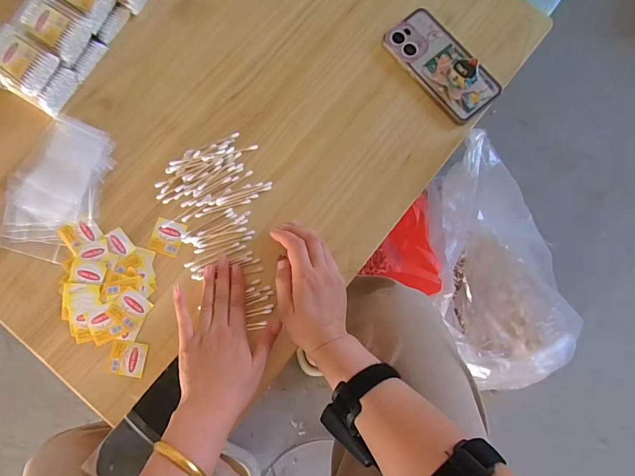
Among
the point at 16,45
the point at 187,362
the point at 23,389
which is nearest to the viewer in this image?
the point at 187,362

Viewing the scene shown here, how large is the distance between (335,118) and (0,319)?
485 mm

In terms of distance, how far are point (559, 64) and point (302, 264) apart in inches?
45.62

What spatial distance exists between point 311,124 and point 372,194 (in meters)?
0.121

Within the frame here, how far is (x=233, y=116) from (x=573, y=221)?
3.415ft

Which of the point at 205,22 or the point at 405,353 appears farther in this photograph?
the point at 205,22

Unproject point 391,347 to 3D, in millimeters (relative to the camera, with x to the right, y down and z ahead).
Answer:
(85, 127, 437)

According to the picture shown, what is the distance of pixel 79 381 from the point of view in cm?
41.9

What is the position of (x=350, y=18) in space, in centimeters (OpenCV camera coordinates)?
(4.4, -30.1, 53.5)

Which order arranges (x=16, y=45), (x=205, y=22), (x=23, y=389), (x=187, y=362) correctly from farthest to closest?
(x=23, y=389), (x=205, y=22), (x=16, y=45), (x=187, y=362)

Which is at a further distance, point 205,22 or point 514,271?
point 514,271

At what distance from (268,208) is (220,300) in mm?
129

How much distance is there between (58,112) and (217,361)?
1.248 feet

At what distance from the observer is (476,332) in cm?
90.2

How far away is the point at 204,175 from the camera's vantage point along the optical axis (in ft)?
1.547

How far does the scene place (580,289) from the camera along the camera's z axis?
3.635 ft

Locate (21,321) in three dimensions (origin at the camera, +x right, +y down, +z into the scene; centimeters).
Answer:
(-35.8, 10.1, 42.5)

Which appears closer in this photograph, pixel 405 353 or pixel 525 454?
pixel 405 353

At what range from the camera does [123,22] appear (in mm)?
498

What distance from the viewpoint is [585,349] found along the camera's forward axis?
1.046 metres

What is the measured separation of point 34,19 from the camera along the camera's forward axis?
0.444 m

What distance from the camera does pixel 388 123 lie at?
0.511 meters

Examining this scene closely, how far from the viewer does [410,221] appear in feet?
2.301
